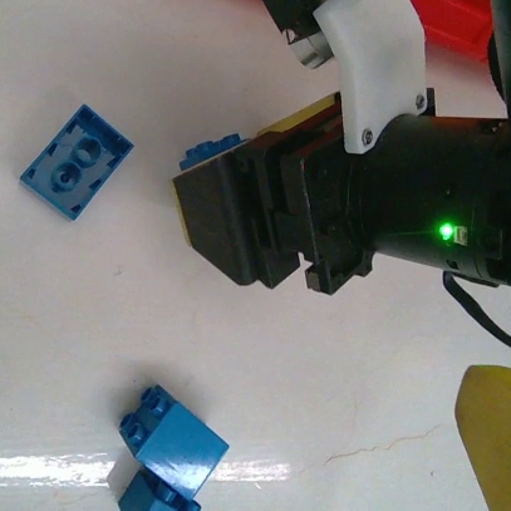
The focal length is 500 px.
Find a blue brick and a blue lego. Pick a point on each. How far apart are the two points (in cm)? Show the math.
Blue brick: at (166, 436), depth ≈ 23.2 cm
Blue lego: at (79, 160), depth ≈ 23.6 cm
Gap in the image plane ≈ 13.7 cm
Depth gap = 23.6 − 23.2 = 0.4 cm
Total distance = √(gap in the image plane² + depth gap²) = √(13.7² + 0.4²) = 13.7 cm
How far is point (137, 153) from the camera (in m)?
0.268
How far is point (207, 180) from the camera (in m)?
0.196
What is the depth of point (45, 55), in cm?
25.4
